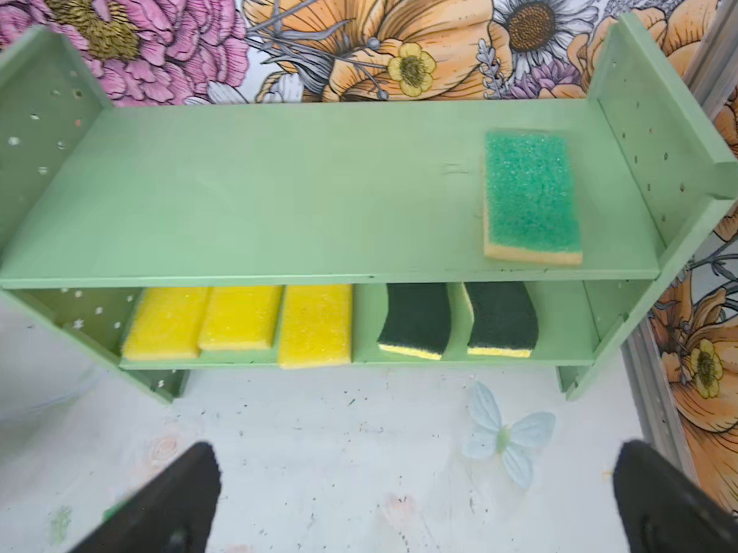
Query: From the jaws, how far left or right is the thick yellow sponge block near column 168, row 317?
[A] 0.25 m to the left [B] 0.25 m to the right
Result: [A]
Query: From the jaws, how far left or right is the teal-topped sponge?
[A] 0.09 m to the right [B] 0.09 m to the left
Result: [A]
Query: Along the gripper's pointing direction, how far is the fingertip plane from the teal-topped sponge?
[A] 0.13 m [B] 0.05 m [C] 0.08 m [D] 0.21 m
Result: [D]
Query: How far into the scene is the thick yellow sponge block near column 168, row 317, counting from the camera?
[A] 0.42 m [B] 0.77 m
Result: [A]
